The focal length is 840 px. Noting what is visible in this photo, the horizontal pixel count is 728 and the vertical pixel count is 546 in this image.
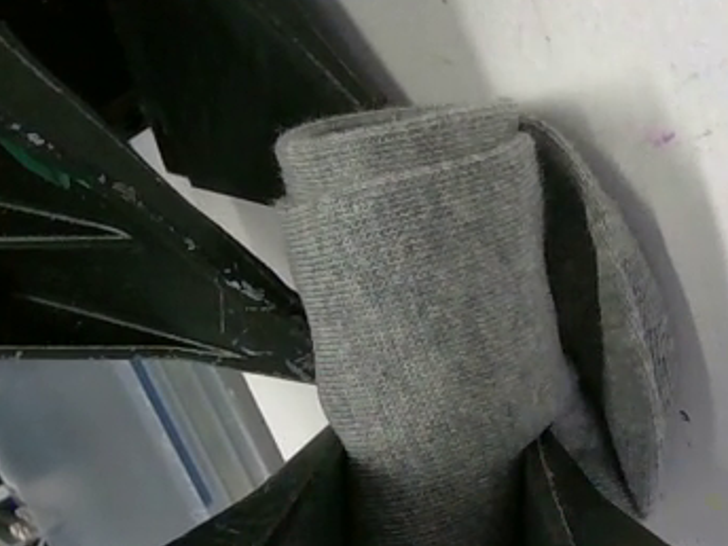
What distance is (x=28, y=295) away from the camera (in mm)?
164

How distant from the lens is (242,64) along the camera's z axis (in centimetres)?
16.9

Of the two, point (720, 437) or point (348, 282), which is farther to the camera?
point (720, 437)

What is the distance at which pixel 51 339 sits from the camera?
159 mm

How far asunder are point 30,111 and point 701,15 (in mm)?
97

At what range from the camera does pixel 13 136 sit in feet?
0.421

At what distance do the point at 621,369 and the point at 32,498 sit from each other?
665mm

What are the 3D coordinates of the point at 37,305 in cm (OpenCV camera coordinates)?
(-6.0, 0.6, 16.3)

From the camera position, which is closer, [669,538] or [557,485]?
[557,485]

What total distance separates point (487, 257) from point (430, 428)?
0.086 ft

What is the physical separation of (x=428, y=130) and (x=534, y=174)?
20 millimetres

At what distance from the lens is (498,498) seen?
123 mm

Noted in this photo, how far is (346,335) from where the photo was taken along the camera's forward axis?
120 mm

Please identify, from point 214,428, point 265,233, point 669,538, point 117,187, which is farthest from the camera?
point 214,428

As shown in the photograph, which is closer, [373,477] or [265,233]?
[373,477]

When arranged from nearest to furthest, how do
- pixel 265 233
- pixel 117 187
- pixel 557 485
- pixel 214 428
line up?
pixel 557 485
pixel 117 187
pixel 265 233
pixel 214 428

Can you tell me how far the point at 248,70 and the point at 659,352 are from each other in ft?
0.309

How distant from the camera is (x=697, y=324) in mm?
135

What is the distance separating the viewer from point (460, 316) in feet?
0.388

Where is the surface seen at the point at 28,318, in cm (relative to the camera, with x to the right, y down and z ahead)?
(-6.2, 0.9, 16.2)

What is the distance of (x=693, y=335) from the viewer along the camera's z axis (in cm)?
13.7

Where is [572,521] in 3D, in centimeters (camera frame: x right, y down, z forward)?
(2.4, 2.9, 9.4)

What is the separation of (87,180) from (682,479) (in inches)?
4.57
